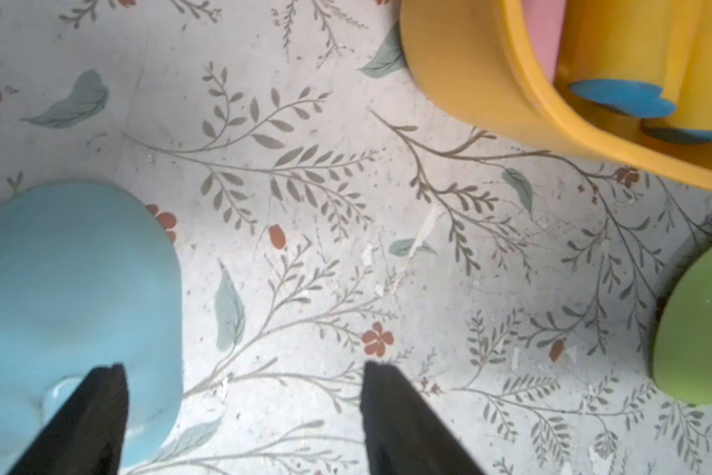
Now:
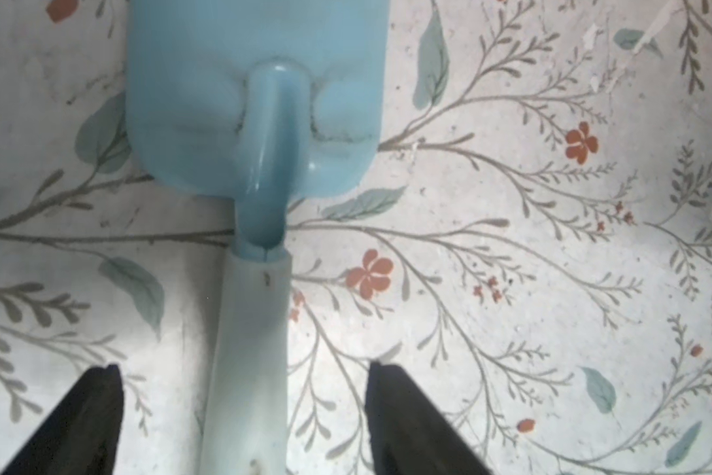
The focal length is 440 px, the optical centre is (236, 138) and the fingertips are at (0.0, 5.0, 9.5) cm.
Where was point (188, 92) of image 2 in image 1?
out of view
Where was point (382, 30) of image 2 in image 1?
[170, 311]
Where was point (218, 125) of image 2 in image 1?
[20, 443]
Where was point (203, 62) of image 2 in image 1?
[7, 395]
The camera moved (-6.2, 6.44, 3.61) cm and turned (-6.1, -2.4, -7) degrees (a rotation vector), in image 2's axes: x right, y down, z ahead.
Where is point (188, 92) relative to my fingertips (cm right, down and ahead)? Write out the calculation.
Match in image 1: out of view, so can't triangulate
Depth by eye ≈ 10.4 cm
Right of the camera = (x − centre x) × depth / focal length = (188 − 236) × 10.4 / 440 = -1.1 cm
Down from the camera = (y − centre y) × depth / focal length = (92 − 138) × 10.4 / 440 = -1.1 cm
Offset = (right, down, depth) − fingertips = (-1.1, -1.1, 10.4) − (0.0, 5.0, 9.5) = (-1.1, -6.1, 0.9) cm
Between the fingers? no
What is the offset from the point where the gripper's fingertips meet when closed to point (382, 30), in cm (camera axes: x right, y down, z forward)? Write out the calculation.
Match in image 1: (170, 311)
Lens distortion: small, but non-square pixels can throw off triangulation
Depth by eye ≈ 12.1 cm
Right of the camera ≈ 4.0 cm
Down from the camera ≈ -2.8 cm
Offset = (right, down, depth) − fingertips = (4.0, -2.8, 12.1) − (0.0, 5.0, 9.5) = (4.0, -7.8, 2.6) cm
Between the fingers? no
